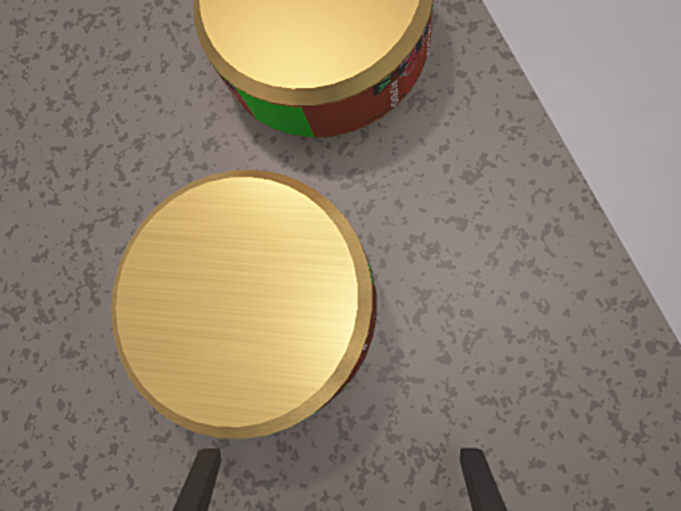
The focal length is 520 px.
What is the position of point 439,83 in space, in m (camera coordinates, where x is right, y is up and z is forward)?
(0.038, 0.067, 0.200)

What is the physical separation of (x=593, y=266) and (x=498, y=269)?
0.107ft

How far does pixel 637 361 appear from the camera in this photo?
0.569 ft

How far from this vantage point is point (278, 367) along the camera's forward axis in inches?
6.05

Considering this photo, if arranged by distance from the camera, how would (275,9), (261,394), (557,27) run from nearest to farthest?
(261,394) → (275,9) → (557,27)

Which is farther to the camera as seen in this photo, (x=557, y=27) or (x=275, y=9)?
(x=557, y=27)

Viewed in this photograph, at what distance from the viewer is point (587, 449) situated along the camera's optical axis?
0.560 ft

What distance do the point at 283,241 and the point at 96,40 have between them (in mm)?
140

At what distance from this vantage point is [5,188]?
217 millimetres

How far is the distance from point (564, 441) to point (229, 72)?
6.58 inches

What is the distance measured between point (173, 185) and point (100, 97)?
53 millimetres

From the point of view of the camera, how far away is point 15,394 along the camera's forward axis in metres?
0.200

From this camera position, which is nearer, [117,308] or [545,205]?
[117,308]

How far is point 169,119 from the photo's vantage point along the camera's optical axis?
0.697 feet

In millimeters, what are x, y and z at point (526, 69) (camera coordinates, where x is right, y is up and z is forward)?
(71, 71, 197)

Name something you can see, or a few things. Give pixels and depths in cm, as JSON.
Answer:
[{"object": "can", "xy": [242, 305], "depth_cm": 15.8}]

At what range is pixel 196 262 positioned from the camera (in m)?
0.163

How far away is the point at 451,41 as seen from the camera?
203 mm
